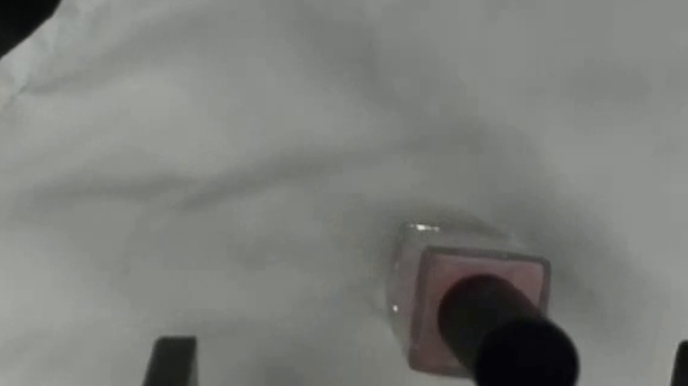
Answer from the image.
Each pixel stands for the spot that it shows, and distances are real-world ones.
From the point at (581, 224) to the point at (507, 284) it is 5.6 centimetres.
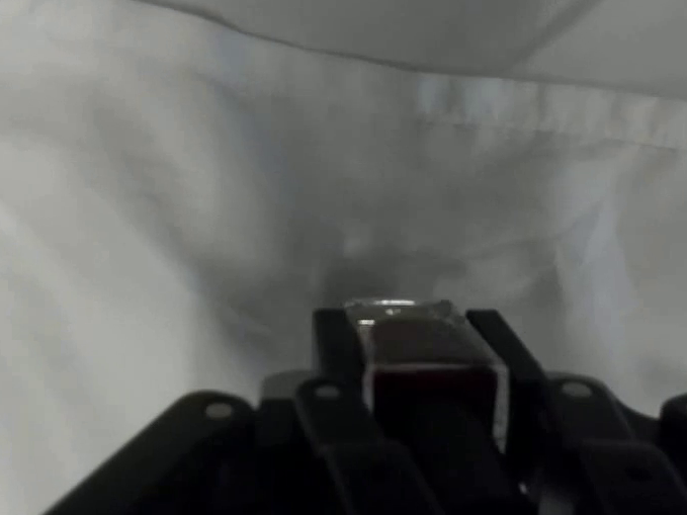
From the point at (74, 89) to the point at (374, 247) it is 8.3 centimetres.
